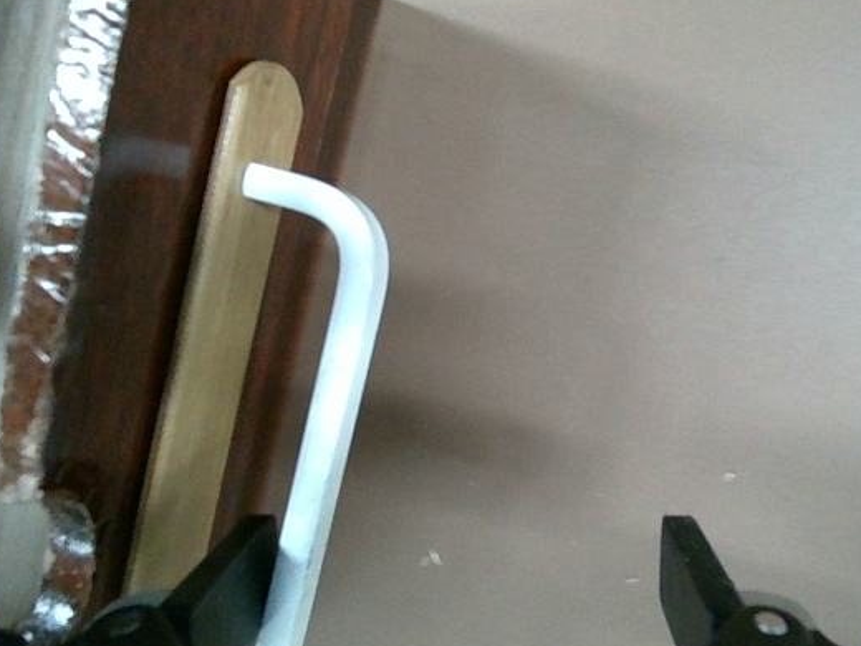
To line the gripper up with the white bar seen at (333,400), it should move 2.7cm left and 4.5cm up.
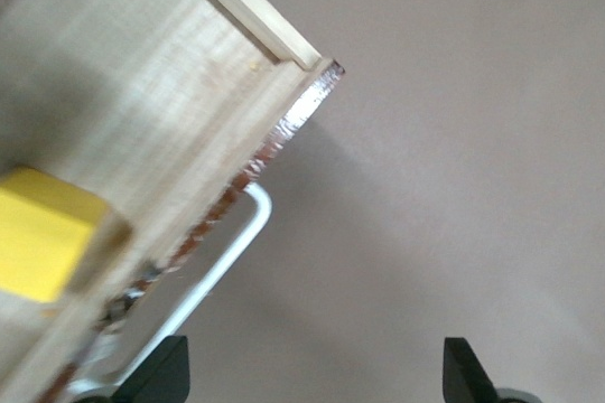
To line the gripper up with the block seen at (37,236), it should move 14.7cm left and 3.6cm up.
